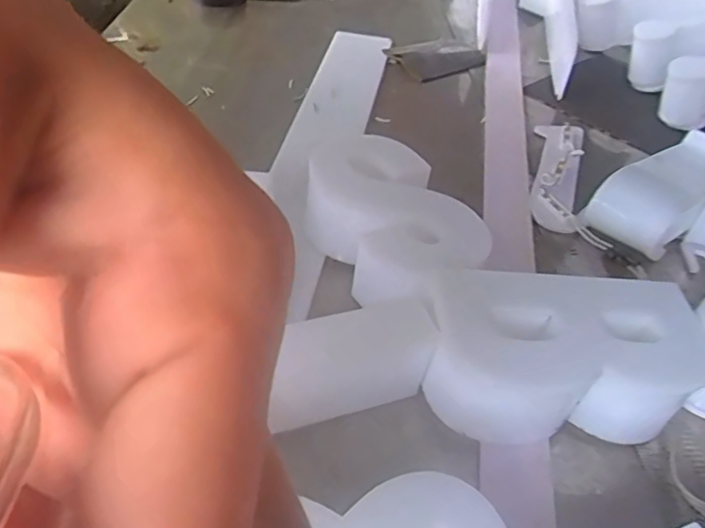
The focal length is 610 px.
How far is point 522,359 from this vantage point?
237 mm

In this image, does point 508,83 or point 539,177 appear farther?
point 508,83

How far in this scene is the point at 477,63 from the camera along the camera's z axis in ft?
1.77

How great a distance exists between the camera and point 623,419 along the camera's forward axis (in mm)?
248

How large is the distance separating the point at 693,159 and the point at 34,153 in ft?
1.35

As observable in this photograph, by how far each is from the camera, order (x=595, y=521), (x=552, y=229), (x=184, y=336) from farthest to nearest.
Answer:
(x=552, y=229)
(x=595, y=521)
(x=184, y=336)

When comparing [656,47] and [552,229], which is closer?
[552,229]

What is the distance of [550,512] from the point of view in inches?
9.43

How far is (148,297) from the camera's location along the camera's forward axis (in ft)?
0.22

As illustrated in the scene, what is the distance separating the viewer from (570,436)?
26.6 centimetres

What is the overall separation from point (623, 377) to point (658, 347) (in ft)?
0.09

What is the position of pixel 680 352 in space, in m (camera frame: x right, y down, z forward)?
(0.129, 0.035, 0.248)

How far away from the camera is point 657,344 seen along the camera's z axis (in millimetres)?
251

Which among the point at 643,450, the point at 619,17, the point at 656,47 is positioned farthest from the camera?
the point at 619,17

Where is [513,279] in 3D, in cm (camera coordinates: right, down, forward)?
(7.0, 0.7, 26.8)

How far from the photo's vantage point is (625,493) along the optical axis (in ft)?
0.81

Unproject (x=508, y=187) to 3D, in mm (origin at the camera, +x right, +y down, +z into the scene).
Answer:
(101, -50, 399)

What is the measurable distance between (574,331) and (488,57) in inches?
14.12

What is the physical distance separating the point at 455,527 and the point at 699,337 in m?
0.14

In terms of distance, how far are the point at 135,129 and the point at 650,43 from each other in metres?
0.50

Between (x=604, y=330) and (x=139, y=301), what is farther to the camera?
(x=604, y=330)

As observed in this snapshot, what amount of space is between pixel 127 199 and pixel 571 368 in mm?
205

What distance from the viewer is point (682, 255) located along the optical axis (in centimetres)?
36.0
